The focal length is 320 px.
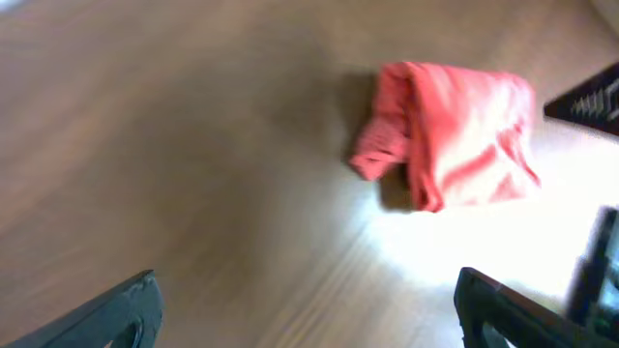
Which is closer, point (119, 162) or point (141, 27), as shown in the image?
point (119, 162)

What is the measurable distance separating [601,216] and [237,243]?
23.28 inches

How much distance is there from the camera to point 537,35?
54.1 centimetres

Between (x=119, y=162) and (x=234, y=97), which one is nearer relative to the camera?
(x=119, y=162)

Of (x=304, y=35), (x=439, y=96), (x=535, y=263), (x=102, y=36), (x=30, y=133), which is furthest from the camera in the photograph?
(x=535, y=263)

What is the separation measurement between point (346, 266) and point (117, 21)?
1.115 feet

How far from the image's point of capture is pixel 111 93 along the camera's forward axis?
0.954 feet

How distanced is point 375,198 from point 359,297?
11.2 centimetres

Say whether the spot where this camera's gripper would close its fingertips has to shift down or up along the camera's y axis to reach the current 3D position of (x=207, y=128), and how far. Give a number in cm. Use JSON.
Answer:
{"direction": "up", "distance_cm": 8.1}

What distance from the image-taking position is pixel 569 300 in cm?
45.5

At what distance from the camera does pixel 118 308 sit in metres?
0.075

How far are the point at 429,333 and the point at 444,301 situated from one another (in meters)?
0.043

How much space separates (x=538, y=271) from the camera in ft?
1.453

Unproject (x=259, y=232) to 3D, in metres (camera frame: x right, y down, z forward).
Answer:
(-0.052, 0.058, 0.317)

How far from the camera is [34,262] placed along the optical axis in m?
0.250

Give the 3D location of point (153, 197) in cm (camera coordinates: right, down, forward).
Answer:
(-14.5, 2.1, 28.8)

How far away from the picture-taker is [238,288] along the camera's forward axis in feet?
0.985

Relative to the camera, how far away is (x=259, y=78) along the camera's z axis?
0.346m

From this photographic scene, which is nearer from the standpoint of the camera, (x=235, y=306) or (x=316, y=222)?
(x=235, y=306)

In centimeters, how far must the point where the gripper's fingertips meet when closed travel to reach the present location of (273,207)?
23.4

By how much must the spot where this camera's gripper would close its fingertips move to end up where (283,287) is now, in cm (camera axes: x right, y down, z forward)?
(-2.6, 8.0, 22.0)

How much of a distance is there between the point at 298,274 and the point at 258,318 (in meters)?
0.056

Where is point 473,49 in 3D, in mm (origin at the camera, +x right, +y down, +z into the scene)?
(248, -191, 476)

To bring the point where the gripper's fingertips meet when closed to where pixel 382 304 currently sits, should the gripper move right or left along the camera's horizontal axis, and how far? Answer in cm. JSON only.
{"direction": "right", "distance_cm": 8.1}

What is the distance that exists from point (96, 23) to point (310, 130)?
0.233m

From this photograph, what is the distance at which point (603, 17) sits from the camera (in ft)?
2.061

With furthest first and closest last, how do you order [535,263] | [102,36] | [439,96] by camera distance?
[535,263], [439,96], [102,36]
